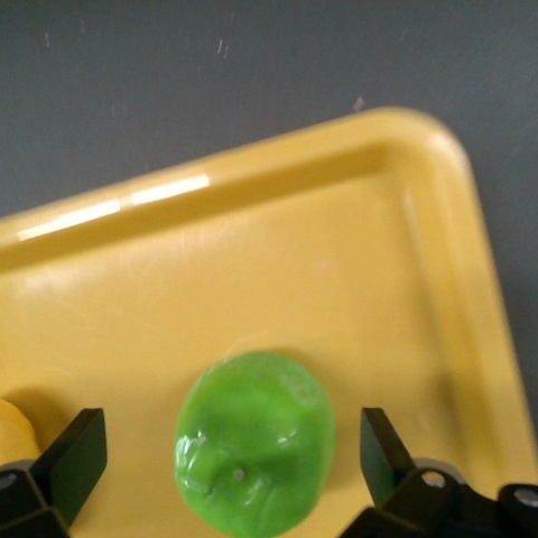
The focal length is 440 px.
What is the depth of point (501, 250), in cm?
21.5
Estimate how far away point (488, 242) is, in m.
0.22
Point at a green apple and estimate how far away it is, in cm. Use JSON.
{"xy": [253, 443], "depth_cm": 17.5}
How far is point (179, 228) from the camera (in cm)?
23.9
